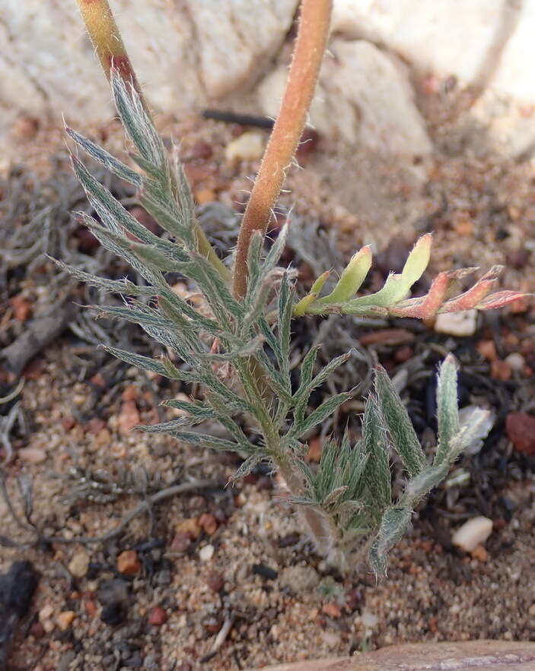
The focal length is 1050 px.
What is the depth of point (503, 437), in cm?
24.6
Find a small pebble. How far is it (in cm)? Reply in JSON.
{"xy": [472, 533], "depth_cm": 22.9}
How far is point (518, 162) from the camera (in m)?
0.306
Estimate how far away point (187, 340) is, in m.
0.170
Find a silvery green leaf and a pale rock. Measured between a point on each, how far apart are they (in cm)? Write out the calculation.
Silvery green leaf: at (447, 408), depth ≈ 17.8 cm
Pale rock: at (358, 99), depth ≈ 30.4 cm
Difference across the image ≈ 8.1 cm
Depth difference = 30.4 - 17.8 = 12.6 cm
Straight-line distance = √(difference across the image² + depth difference²) = √(8.1² + 12.6²) = 15.0 cm
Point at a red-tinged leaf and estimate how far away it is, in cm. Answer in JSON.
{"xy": [431, 296], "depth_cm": 15.6}
